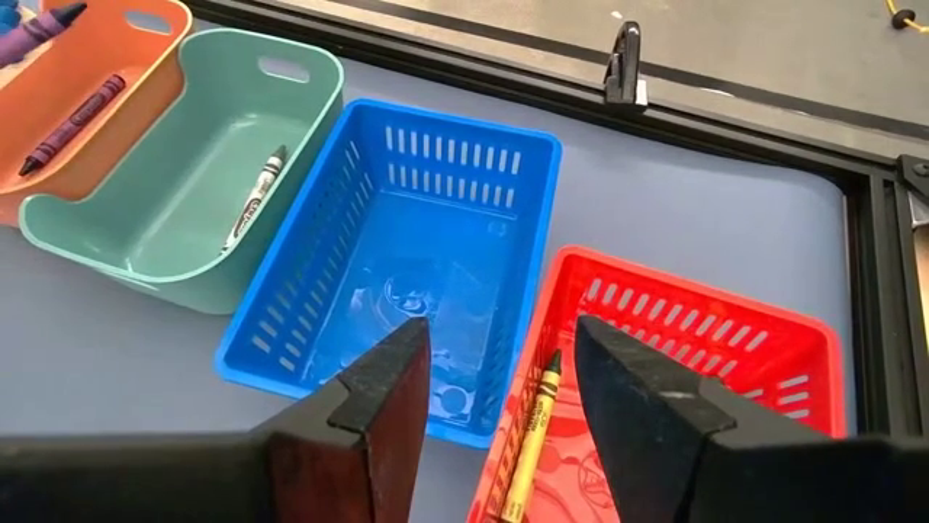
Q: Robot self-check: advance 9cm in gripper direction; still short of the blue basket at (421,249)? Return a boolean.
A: true
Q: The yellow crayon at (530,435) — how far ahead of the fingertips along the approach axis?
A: I'd say 7cm.
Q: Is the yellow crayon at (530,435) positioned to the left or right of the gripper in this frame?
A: Confirmed: right.
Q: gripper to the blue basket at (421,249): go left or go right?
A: Left, that's it.
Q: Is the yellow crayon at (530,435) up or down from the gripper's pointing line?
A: You'd move down.
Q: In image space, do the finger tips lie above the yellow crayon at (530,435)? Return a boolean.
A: True.
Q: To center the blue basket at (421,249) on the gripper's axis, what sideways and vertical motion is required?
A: It's 3cm to the left and 3cm down in the gripper's frame.
